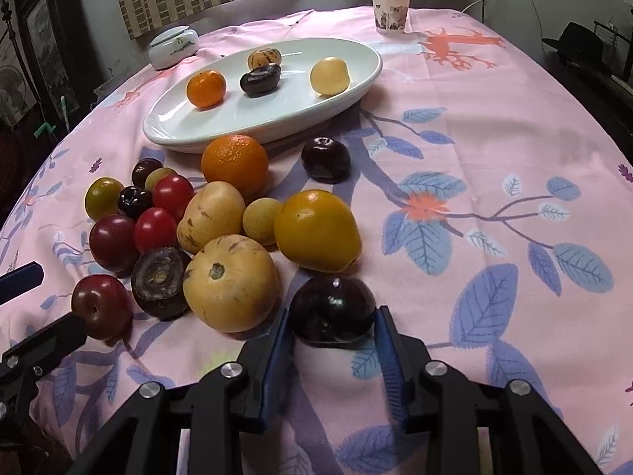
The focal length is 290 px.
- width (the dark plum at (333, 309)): 3 cm
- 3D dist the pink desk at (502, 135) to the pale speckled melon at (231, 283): 22 cm
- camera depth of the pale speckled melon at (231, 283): 11 cm
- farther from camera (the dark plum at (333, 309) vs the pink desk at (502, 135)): the pink desk
